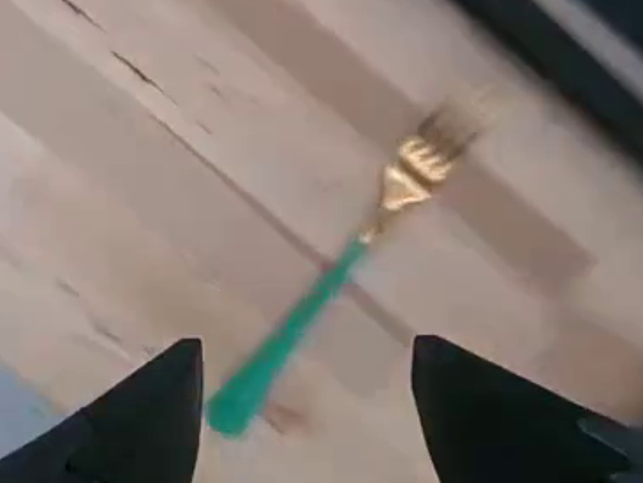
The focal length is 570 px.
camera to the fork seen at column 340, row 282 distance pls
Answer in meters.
about 0.270 m
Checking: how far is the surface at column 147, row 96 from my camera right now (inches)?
about 10.1 in
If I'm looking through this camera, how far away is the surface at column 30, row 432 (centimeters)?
about 23.9 cm
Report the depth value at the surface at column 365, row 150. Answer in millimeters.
about 276 mm
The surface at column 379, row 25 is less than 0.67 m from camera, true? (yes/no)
yes
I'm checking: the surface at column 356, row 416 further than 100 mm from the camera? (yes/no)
yes
